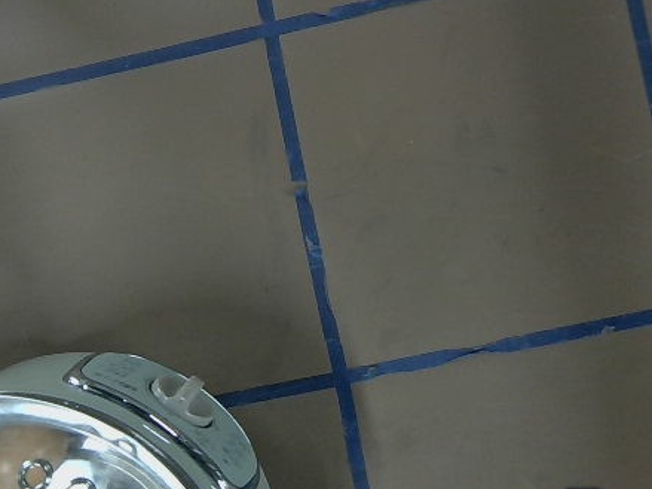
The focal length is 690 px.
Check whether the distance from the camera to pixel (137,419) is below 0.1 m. no
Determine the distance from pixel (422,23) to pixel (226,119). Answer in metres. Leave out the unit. 0.144
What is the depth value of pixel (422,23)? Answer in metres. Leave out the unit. 0.455
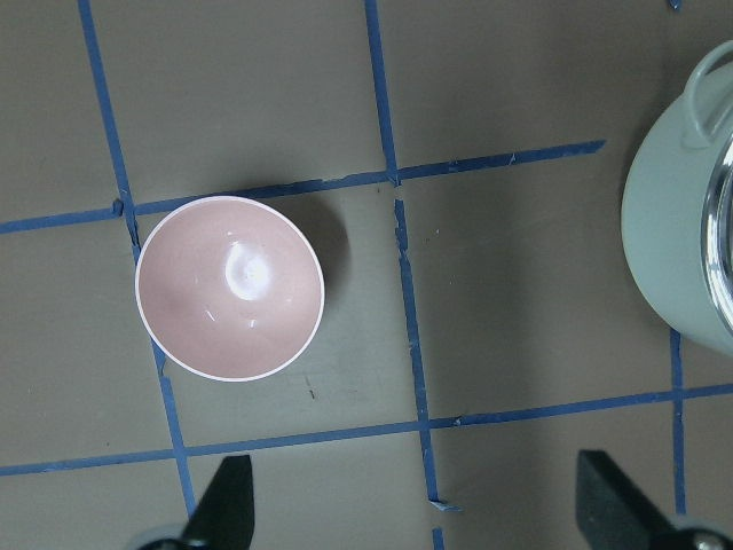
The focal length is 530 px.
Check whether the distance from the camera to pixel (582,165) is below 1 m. yes
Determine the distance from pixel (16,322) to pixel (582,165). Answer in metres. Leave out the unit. 0.536
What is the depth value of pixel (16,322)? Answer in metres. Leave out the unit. 0.495
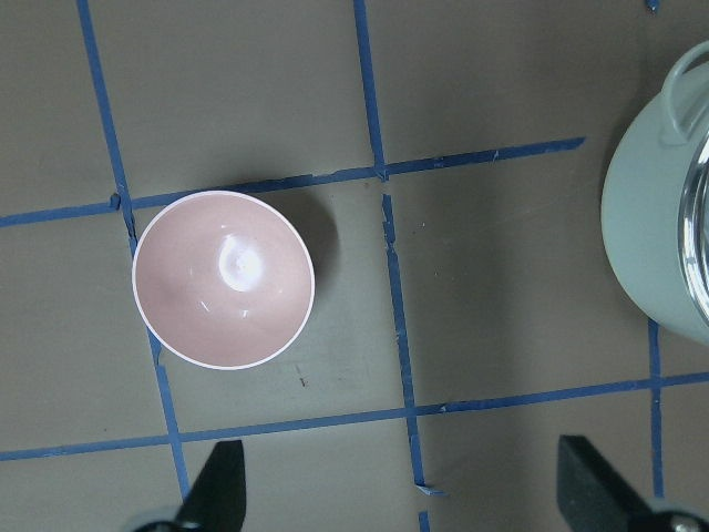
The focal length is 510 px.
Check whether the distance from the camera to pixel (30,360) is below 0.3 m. no
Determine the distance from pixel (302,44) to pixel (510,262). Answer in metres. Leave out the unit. 0.270
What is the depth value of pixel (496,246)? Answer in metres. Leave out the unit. 0.476
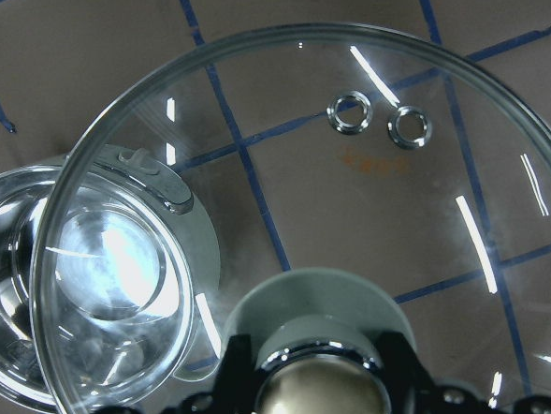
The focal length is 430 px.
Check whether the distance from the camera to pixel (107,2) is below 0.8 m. yes
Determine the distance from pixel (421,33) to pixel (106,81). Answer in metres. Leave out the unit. 0.345
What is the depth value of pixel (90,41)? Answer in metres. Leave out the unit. 0.469
